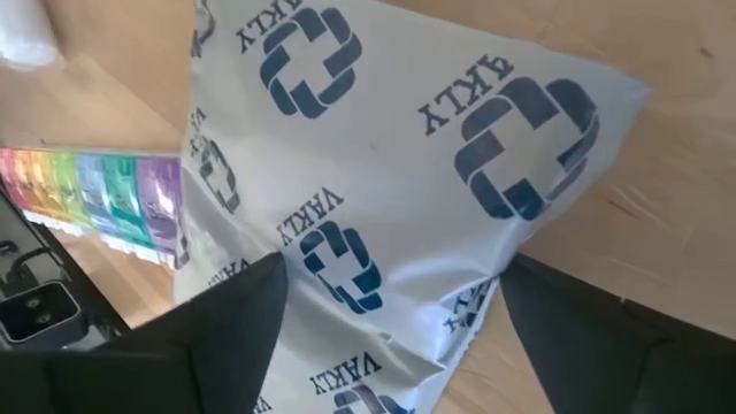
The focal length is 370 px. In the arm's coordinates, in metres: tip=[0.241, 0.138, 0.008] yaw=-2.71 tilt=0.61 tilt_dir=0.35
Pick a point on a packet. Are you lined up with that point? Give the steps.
Packet: pixel (380, 322)
Spot straight below the gripper: (403, 269)
Offset right in the image ≈ 0.001 m
Offset up in the image ≈ -0.010 m
Image right, in the arm's axes = (cos(yaw), sin(yaw)) = (cos(-2.71), sin(-2.71)) = (-0.908, -0.418)
Image up, in the arm's axes = (-sin(yaw), cos(yaw)) = (0.418, -0.908)
Move = offset right × image right + offset up × image up = 0.001 × (-0.908, -0.418) + (-0.010) × (0.418, -0.908) = (-0.005, 0.009) m
Target = tip + move = (0.241, 0.138) + (-0.005, 0.009) = (0.236, 0.147) m
Distance to move = √((-0.005)² + 0.009²) = 0.010 m
Lined up (within 0.02 m)? 0.010 < 0.02, so yes
